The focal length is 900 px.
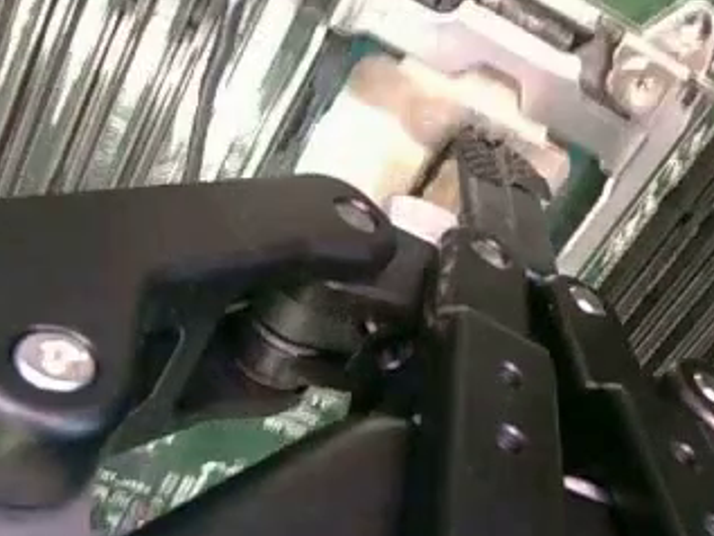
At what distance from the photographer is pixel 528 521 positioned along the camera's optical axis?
0.241 ft

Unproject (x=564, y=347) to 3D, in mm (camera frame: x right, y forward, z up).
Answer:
(26, 113, -10)

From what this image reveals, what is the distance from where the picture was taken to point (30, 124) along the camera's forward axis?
156 mm

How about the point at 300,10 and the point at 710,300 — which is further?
the point at 710,300

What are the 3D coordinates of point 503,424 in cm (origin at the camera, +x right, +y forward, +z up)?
(1.4, 8.4, -1.5)

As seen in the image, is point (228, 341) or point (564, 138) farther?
point (564, 138)

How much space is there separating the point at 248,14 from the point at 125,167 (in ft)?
0.119

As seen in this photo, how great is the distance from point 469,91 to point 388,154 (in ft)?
0.058

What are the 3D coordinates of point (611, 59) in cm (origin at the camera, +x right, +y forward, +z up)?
(4.3, 14.8, 3.5)

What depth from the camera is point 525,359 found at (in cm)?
9.7

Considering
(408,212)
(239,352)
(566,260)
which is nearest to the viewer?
(239,352)

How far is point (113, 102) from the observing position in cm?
15.5

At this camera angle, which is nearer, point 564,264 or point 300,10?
point 300,10

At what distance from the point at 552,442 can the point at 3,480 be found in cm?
4.8

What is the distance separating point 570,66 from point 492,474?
90mm

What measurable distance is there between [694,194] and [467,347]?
9.1cm

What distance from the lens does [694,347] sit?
0.600 feet

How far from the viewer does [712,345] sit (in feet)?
0.600

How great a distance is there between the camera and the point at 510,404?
0.287 ft

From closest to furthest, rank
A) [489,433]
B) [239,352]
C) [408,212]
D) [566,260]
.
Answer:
[489,433], [239,352], [408,212], [566,260]

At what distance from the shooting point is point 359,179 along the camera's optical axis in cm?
15.6

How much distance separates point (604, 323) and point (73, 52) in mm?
96

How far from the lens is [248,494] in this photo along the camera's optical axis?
7.2 centimetres
